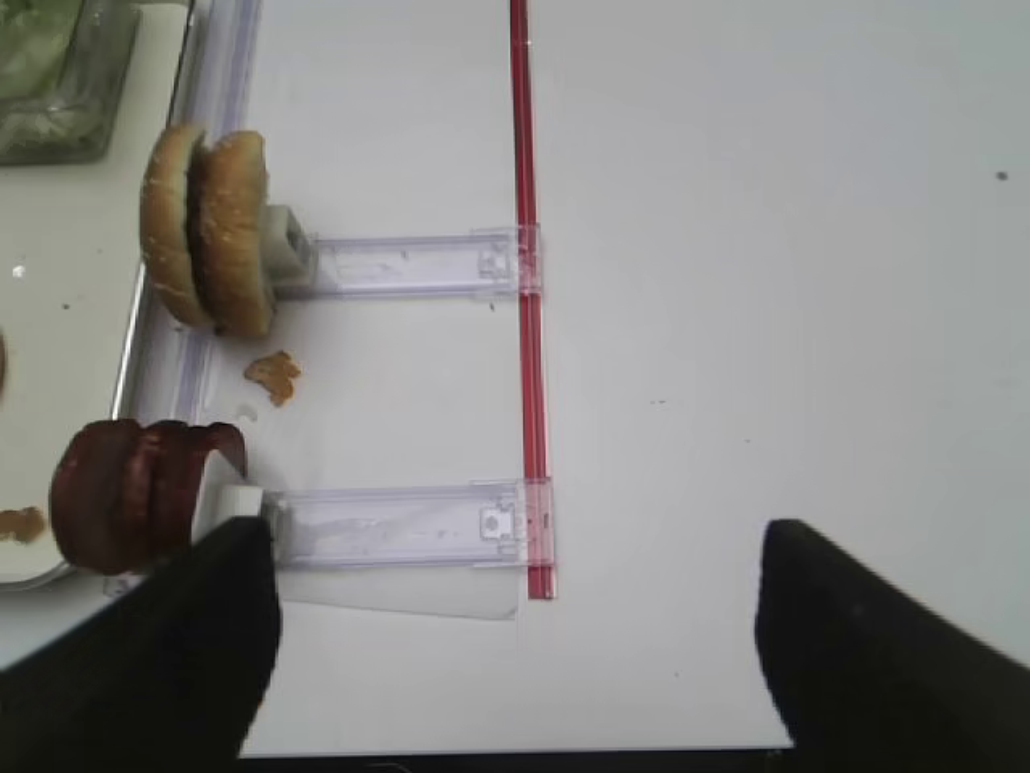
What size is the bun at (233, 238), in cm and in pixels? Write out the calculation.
Real size ≈ 8.8 cm
Edge pixels: (228, 134), (239, 335)
Size in pixels = √((239 − 228)² + (335 − 134)²) = 201 px
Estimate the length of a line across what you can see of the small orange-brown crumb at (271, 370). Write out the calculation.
Real size ≈ 2.4 cm
Edge pixels: (260, 359), (293, 392)
Size in pixels = √((293 − 260)² + (392 − 359)²) = 47 px
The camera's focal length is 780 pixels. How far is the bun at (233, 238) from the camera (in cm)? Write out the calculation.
Distance = focal length × real size / size in pixels = 780 × 8.8 / 201 = 34.1 cm
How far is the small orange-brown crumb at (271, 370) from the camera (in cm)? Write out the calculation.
Distance = focal length × real size / size in pixels = 780 × 2.4 / 47 = 39.8 cm
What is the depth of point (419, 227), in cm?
41.3
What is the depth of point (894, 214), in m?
0.409
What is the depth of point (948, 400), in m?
0.366
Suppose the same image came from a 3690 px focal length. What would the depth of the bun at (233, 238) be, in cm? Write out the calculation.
Distance = focal length × real size / size in pixels = 3690 × 8.8 / 201 = 161.6 cm
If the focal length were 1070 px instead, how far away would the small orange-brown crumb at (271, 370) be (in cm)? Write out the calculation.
Distance = focal length × real size / size in pixels = 1070 × 2.4 / 47 = 54.6 cm
